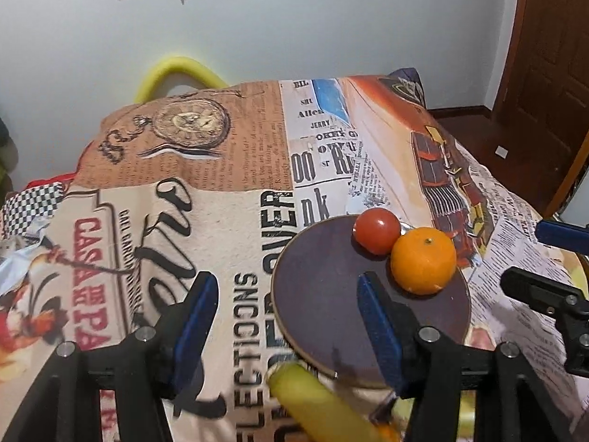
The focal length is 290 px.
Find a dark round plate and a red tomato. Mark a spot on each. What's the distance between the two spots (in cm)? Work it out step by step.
Dark round plate: pixel (326, 277), depth ≈ 27.0 cm
Red tomato: pixel (377, 230), depth ≈ 27.4 cm
Gap in the image plane ≈ 6.6 cm
Depth gap = 27.4 − 27.0 = 0.4 cm
Total distance = √(gap in the image plane² + depth gap²) = √(6.6² + 0.4²) = 6.6 cm
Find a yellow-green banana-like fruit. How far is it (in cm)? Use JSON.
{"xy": [331, 418], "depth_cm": 14.7}
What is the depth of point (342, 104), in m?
0.47
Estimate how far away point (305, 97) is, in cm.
50.1
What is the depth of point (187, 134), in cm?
40.7
